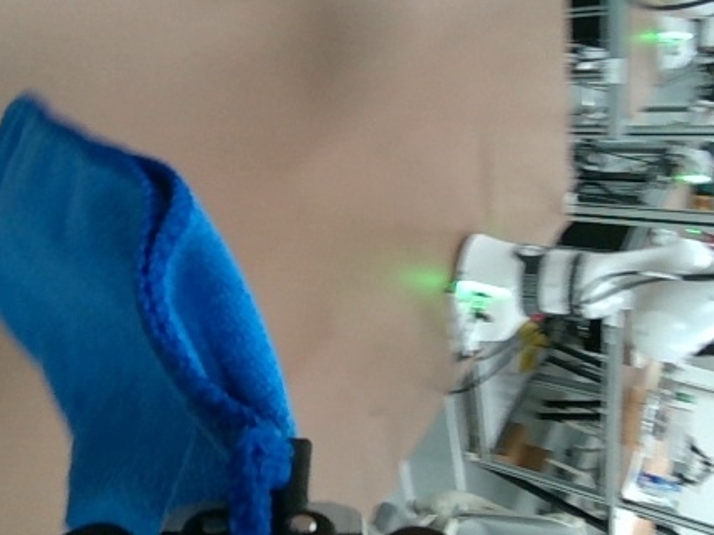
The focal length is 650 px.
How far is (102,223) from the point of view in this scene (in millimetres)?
193

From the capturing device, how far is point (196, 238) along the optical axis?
167mm

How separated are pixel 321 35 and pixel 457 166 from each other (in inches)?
17.36

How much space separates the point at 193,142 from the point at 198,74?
0.065 meters

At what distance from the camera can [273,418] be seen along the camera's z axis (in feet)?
0.471

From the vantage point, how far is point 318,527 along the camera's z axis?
0.119 meters

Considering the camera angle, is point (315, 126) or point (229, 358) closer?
point (229, 358)

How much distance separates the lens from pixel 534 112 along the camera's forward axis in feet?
4.755

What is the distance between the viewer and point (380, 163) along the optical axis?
2.986 ft

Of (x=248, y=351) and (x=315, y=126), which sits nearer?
(x=248, y=351)

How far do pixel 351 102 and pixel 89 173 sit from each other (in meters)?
0.661

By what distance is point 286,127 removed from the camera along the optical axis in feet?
2.385

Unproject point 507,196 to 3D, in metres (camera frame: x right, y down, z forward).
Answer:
(0.310, -0.148, 1.366)

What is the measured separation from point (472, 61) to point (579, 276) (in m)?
0.413

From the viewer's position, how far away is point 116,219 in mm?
188

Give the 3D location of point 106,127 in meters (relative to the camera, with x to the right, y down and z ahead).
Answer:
(-0.210, -0.117, 0.526)

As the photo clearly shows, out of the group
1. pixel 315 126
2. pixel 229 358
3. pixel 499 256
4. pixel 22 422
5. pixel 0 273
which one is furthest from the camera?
pixel 499 256

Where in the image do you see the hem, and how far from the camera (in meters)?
[193, 350], 0.149 meters
